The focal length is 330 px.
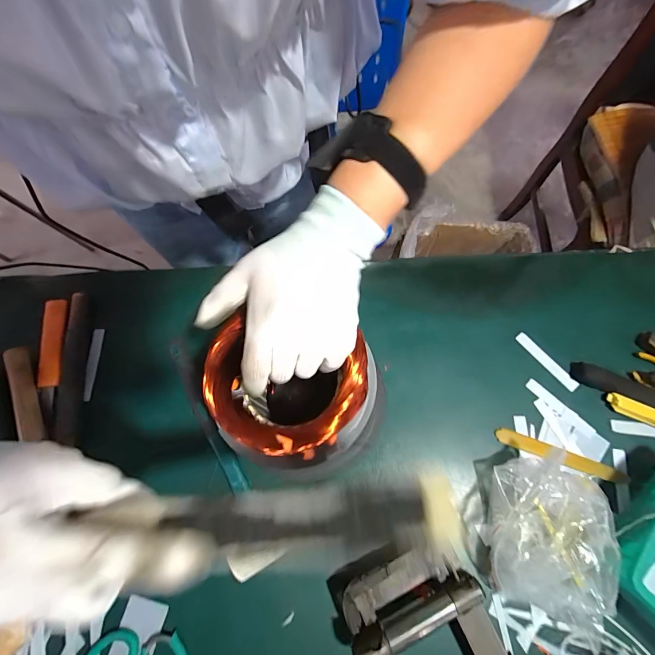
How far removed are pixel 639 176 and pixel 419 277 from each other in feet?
2.482

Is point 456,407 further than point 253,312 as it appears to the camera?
Yes

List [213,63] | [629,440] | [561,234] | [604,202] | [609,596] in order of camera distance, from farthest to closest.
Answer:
[561,234] > [604,202] > [629,440] > [609,596] > [213,63]

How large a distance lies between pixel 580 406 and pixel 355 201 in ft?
1.352

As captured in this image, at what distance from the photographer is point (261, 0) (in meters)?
0.175

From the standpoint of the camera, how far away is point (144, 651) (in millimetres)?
344

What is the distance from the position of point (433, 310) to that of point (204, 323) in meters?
0.341

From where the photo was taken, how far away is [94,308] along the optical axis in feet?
1.580

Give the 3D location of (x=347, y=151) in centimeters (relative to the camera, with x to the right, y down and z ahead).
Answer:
(1.6, -14.0, 26.6)

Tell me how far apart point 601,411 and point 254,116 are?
52.8 cm

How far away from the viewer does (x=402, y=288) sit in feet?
1.634

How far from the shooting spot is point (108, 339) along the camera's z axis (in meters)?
0.468

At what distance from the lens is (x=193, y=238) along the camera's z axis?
55.4 centimetres

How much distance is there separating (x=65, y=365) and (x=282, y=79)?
42.7 cm

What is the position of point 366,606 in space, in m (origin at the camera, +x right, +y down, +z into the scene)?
(0.040, 0.285, 0.336)

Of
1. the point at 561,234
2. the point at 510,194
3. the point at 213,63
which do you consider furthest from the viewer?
the point at 510,194

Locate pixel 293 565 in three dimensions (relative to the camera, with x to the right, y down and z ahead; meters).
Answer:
(-0.039, 0.270, 0.375)

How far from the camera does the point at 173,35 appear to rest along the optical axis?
0.187m

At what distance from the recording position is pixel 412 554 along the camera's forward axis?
35.3 centimetres

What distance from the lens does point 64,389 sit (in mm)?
427

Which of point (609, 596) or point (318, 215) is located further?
point (609, 596)

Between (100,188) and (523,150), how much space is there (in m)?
1.841

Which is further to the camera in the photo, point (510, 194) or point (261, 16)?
point (510, 194)
